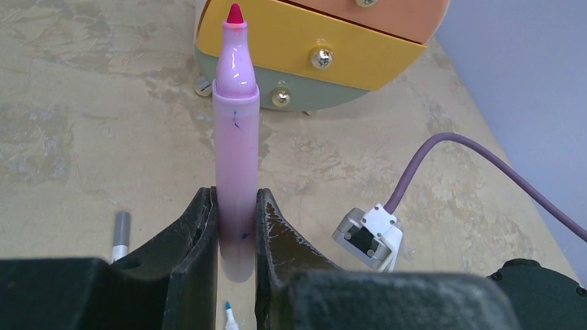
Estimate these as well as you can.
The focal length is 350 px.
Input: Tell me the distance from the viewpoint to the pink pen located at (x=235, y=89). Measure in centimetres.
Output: It's roughly 10.4 centimetres from the lens.
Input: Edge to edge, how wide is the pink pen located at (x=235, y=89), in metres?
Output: Best guess: 0.014 metres.
